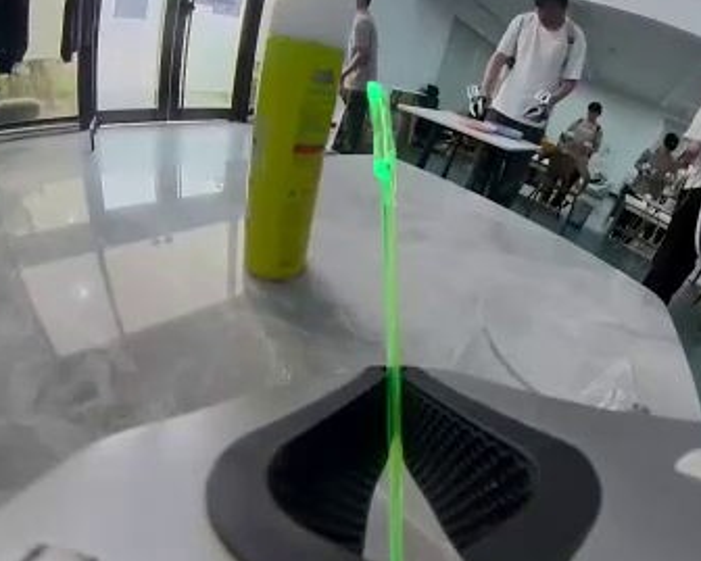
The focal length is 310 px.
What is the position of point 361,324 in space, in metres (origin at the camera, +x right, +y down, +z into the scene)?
(0.009, 0.034, 0.249)

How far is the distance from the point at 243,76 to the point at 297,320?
3.509 meters

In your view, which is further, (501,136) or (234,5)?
(234,5)

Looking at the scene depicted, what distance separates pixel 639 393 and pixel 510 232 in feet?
0.992

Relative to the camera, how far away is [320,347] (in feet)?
0.735

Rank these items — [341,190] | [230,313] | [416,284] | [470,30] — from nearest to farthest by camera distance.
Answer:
[230,313], [416,284], [341,190], [470,30]

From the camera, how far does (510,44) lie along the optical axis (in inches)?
55.69

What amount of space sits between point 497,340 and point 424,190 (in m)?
0.343

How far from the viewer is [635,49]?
92.86 inches

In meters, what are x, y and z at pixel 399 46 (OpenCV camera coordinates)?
(0.618, -3.179, 3.506)

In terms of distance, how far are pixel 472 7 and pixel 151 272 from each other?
20.221ft

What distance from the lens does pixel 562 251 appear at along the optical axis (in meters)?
0.447

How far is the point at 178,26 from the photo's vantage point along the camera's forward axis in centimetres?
208.0

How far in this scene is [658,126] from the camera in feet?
13.405

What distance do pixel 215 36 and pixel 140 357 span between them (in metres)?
3.418

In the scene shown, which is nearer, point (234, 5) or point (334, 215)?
point (334, 215)

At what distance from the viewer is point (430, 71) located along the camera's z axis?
4217mm

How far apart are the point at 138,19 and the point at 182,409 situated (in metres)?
3.264

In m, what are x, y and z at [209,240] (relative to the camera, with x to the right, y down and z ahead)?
(-0.135, -0.034, 0.291)

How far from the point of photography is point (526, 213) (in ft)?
8.676

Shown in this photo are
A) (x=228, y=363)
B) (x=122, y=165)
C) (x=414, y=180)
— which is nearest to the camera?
(x=228, y=363)

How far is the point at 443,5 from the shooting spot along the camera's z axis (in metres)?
3.432

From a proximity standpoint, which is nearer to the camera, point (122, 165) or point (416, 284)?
point (416, 284)
